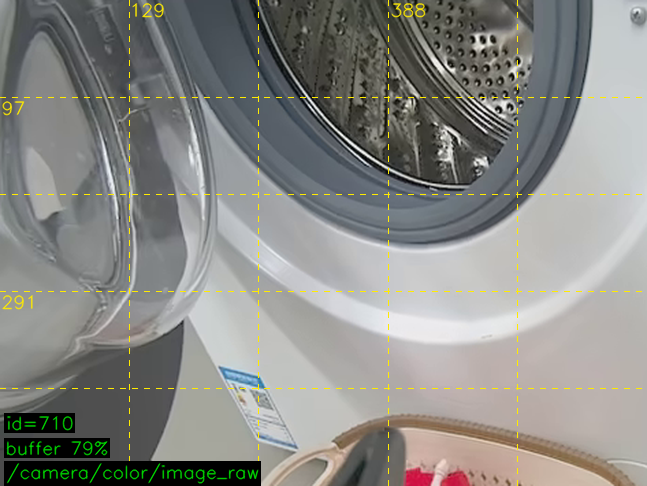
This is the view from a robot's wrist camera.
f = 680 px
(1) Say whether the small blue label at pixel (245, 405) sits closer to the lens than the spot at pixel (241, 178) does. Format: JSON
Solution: {"result": false}
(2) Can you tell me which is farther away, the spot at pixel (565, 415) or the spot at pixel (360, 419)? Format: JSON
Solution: {"result": "spot at pixel (360, 419)"}
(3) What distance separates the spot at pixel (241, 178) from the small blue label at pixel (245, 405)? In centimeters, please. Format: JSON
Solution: {"result_cm": 29.8}
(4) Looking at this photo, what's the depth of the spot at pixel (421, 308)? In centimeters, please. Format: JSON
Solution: {"result_cm": 56.4}
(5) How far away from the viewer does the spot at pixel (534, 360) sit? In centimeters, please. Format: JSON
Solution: {"result_cm": 48.9}
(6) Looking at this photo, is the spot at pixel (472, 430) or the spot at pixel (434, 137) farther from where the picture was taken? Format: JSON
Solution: {"result": "spot at pixel (434, 137)"}
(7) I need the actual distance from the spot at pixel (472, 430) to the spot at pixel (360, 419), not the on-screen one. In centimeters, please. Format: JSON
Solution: {"result_cm": 14.7}
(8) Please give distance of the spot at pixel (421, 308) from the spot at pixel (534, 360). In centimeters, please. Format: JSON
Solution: {"result_cm": 11.2}
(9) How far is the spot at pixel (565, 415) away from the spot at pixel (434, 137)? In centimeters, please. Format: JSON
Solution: {"result_cm": 44.7}
